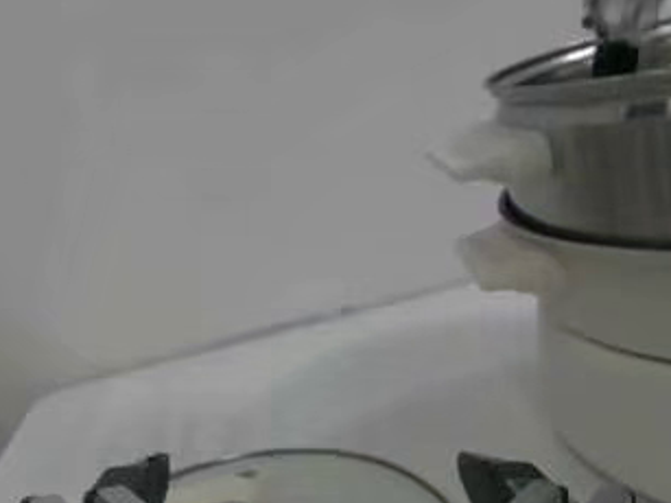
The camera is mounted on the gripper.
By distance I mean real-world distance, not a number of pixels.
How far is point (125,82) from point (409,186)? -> 29.1 centimeters.
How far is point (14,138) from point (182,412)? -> 30.4 centimeters.
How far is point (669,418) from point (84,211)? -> 54.3 centimeters.
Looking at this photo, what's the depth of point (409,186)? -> 72.7 centimeters.
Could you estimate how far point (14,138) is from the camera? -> 66.3 centimeters.
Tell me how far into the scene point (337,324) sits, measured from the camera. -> 72.1 centimeters.
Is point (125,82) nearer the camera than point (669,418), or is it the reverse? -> Point (669,418).
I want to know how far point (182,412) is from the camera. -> 60.9 centimeters.
